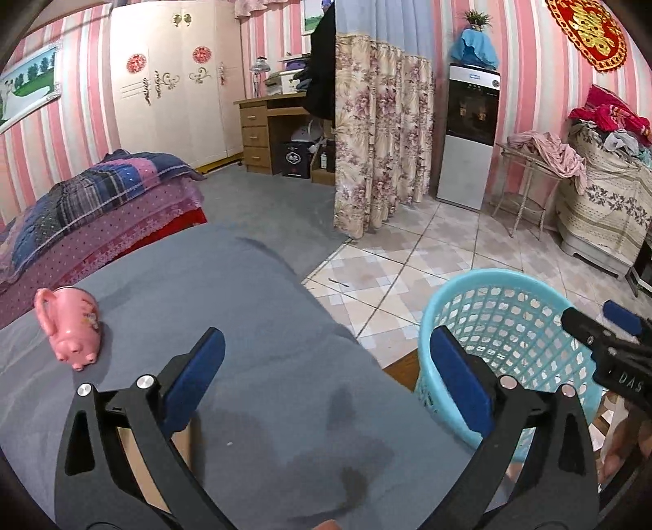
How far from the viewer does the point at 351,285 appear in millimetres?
1002

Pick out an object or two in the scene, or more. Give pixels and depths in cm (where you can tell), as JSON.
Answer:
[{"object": "floral curtain", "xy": [378, 138], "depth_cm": 99.7}, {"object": "grey-covered table", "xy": [244, 326], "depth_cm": 23.3}, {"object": "water dispenser", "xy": [468, 135]}, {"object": "pink pig-shaped mug", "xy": [71, 326]}, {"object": "desk", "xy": [268, 130], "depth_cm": 193.9}, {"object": "basket", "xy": [501, 285], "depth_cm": 28.2}]

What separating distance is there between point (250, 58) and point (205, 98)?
0.73 metres

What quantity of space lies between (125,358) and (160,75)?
2684 millimetres

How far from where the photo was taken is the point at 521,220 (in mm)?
1489

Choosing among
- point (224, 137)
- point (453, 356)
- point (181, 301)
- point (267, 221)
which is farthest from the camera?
point (224, 137)

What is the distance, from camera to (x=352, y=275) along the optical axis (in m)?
1.05

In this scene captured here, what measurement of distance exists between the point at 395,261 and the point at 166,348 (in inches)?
40.78

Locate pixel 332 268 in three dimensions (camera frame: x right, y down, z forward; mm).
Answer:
(28, 39, 1090)

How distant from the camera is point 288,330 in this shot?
23.1 centimetres

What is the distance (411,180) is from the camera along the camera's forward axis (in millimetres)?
1368

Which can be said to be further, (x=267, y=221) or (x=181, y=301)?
(x=267, y=221)

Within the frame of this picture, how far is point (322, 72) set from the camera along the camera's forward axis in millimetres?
1245

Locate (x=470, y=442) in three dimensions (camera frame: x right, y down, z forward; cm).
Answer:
(11.2, 14.1, 13.2)

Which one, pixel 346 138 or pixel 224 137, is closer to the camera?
pixel 346 138

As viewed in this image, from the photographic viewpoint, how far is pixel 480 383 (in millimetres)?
65

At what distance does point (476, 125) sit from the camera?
1271mm

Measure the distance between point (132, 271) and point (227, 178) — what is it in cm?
221.8
